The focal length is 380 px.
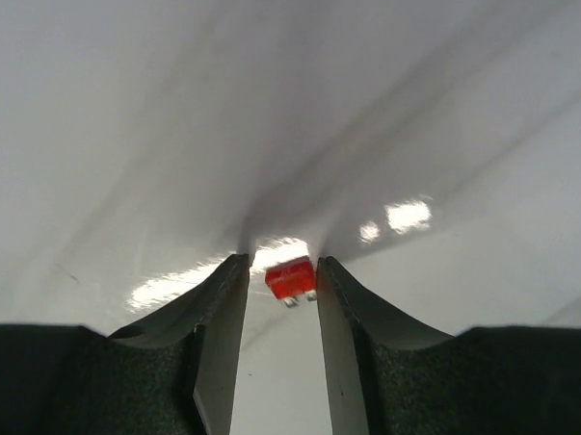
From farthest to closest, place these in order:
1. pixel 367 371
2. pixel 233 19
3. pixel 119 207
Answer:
pixel 119 207
pixel 233 19
pixel 367 371

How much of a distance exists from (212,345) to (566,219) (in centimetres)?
13.5

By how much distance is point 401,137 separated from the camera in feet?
0.41

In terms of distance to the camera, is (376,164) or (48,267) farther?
(48,267)

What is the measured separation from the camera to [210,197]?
0.456ft

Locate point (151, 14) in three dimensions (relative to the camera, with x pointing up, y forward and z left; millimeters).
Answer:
(60, 112, 41)

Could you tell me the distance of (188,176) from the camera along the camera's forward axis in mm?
136

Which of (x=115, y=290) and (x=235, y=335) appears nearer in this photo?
(x=235, y=335)

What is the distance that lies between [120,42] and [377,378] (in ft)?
0.39

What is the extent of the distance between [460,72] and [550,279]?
0.09 metres

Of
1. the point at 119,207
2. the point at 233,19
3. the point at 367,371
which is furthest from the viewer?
the point at 119,207

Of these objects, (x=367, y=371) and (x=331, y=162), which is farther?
(x=331, y=162)

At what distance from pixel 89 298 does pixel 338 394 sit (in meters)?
0.12

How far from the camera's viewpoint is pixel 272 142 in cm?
12.9

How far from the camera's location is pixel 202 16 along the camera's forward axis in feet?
0.37

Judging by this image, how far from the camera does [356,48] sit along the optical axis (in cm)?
11.4

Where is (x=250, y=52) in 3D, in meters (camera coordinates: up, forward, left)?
(0.051, 0.116, 0.012)

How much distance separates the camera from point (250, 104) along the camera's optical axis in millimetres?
123

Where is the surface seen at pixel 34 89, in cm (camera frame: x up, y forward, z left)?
(4.2, 12.3, 8.4)

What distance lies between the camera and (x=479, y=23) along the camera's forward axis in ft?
0.36

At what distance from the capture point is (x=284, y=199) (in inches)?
5.45

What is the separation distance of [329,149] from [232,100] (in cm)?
3.6

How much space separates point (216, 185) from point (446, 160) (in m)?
0.08
